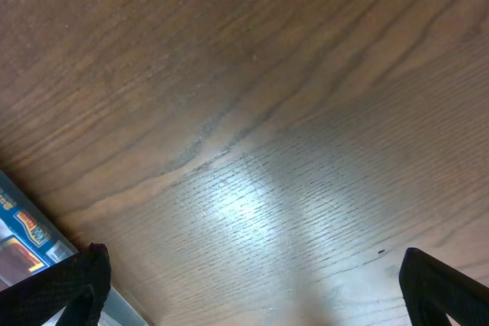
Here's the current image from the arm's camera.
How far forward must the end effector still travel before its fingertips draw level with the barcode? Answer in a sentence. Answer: The approach-axis offset between the TCP and the barcode is 12.9 cm.
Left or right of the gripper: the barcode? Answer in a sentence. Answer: To center on the barcode, the arm must translate left.
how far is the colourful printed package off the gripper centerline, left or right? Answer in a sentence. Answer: With respect to the gripper tips, the lateral displacement of the colourful printed package is 20.0 cm to the left.
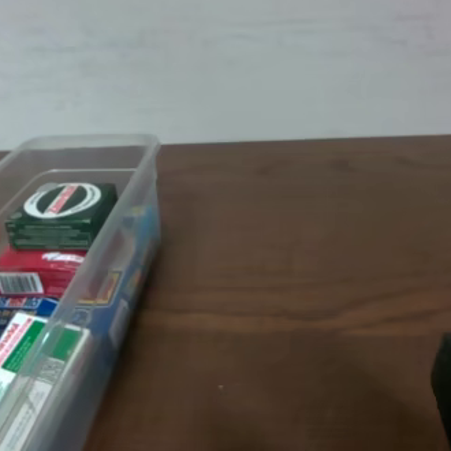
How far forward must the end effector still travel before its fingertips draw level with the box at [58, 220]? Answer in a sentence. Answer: The approach-axis offset between the TCP and the box at [58, 220] is 19.3 cm.
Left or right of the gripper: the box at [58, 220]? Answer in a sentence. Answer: To center on the box at [58, 220], the arm must translate left.
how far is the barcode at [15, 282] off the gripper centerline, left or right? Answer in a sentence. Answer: With respect to the gripper tips, the lateral displacement of the barcode at [15, 282] is 13.8 cm to the left.
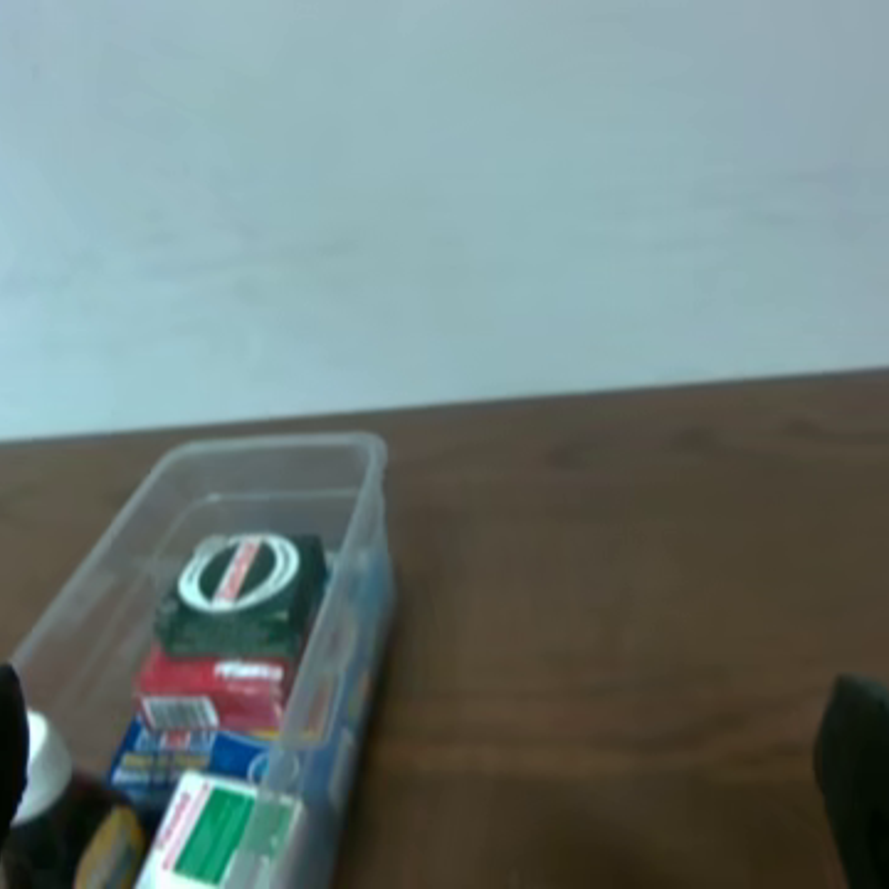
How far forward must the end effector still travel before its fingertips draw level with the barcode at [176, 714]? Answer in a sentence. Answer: The approach-axis offset between the TCP and the barcode at [176, 714] is 19.5 cm.
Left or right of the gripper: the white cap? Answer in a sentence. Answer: To center on the white cap, the arm must translate left.
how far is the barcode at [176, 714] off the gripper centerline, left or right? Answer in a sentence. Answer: With respect to the gripper tips, the lateral displacement of the barcode at [176, 714] is 10.8 cm to the left.
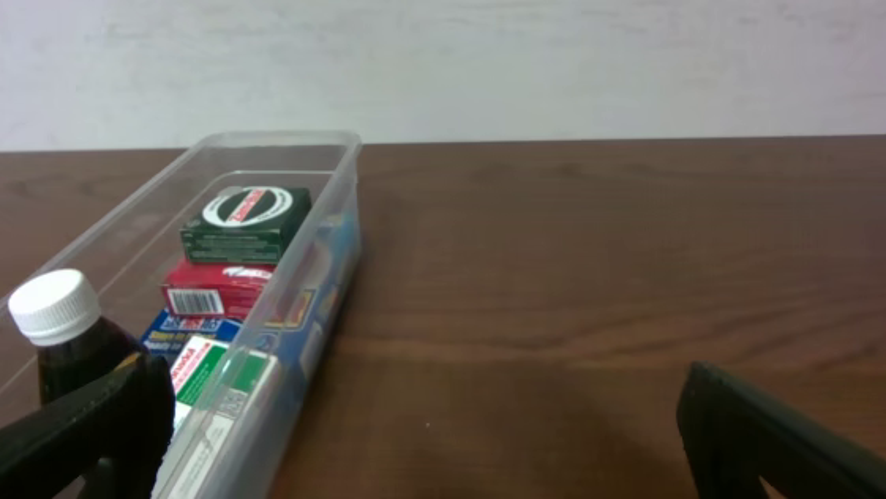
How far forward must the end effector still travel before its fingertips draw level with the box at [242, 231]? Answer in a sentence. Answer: The approach-axis offset between the TCP and the box at [242, 231] is 19.1 cm.
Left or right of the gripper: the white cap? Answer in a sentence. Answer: To center on the white cap, the arm must translate left.
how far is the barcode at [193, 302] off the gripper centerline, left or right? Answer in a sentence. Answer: With respect to the gripper tips, the lateral displacement of the barcode at [193, 302] is 14.0 cm to the left.
